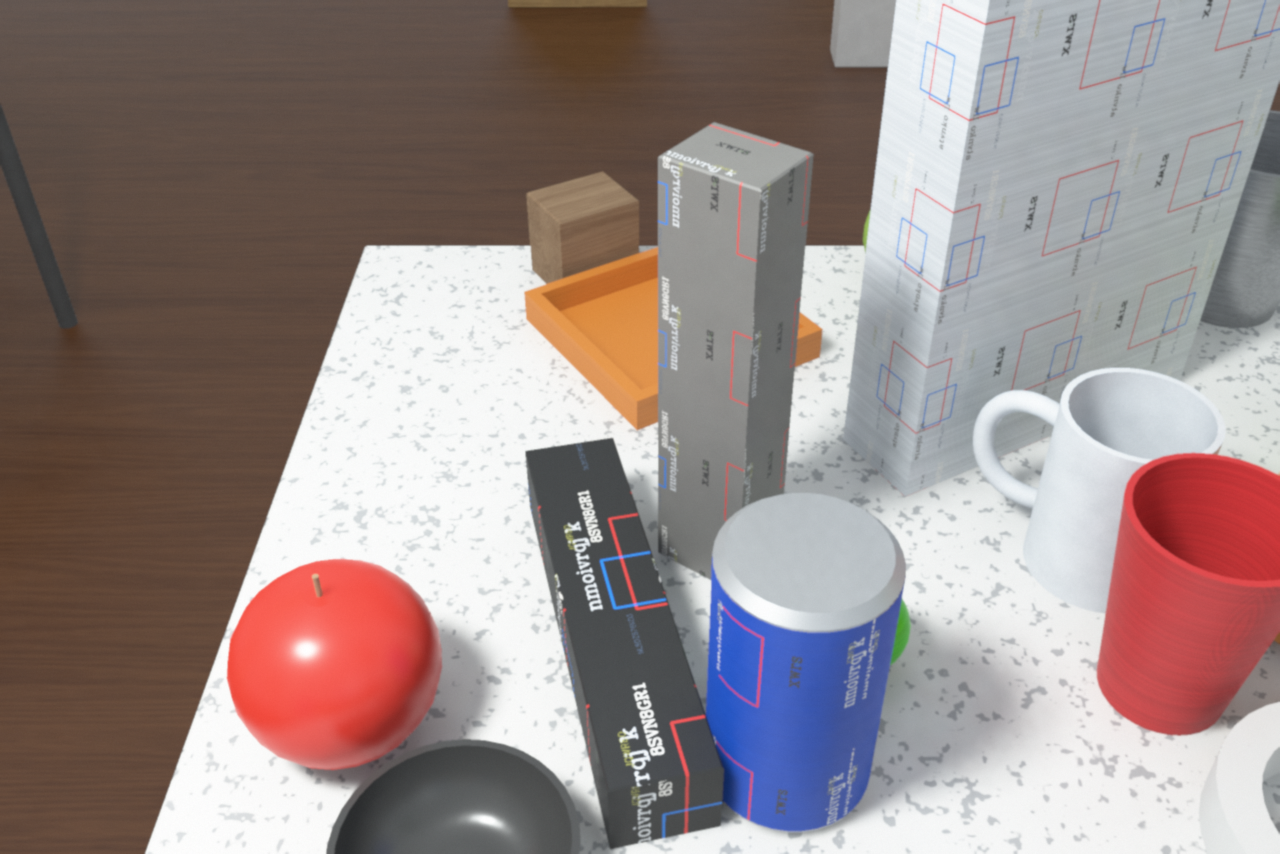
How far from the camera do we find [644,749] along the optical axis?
1.509 feet

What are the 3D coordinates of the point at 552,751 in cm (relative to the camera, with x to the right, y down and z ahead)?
(-3.6, 13.3, 50.6)

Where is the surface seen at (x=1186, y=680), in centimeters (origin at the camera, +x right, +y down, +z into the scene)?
(21.3, 9.9, 48.2)

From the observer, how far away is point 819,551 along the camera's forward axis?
1.383 ft

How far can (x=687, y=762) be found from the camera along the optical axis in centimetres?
45.5

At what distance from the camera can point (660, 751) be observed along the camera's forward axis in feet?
1.51

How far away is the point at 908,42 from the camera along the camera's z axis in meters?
0.51

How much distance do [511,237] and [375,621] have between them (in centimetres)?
174.1

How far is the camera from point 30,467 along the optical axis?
5.539 ft

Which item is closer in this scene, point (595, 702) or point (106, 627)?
point (595, 702)

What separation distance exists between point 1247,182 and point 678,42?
2.30m

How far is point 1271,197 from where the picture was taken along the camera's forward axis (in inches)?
26.44

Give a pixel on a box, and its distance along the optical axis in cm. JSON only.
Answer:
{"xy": [622, 649], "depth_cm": 49.8}

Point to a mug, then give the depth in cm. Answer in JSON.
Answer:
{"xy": [1091, 469], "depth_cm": 52.2}

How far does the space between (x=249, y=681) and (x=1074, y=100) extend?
405mm

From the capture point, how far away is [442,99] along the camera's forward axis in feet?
8.54

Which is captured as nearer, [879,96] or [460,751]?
[460,751]

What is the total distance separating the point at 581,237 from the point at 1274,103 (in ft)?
7.60
